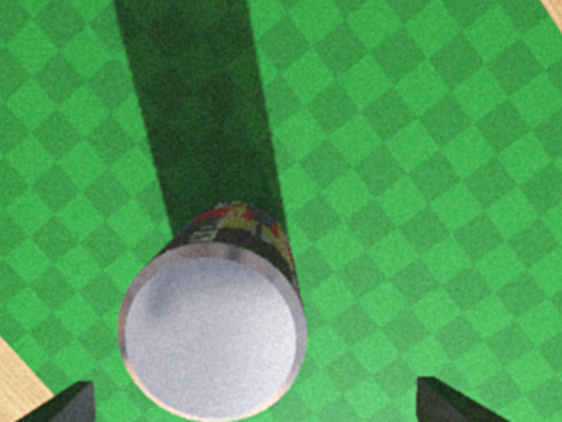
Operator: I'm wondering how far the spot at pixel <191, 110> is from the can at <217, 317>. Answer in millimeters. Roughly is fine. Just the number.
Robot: 145
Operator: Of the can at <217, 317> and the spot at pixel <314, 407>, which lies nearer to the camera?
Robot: can at <217, 317>
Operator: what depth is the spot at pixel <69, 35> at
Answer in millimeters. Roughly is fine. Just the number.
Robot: 261
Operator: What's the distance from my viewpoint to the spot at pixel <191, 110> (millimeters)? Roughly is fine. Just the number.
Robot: 268
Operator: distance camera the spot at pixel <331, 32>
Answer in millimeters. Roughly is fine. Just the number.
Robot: 265
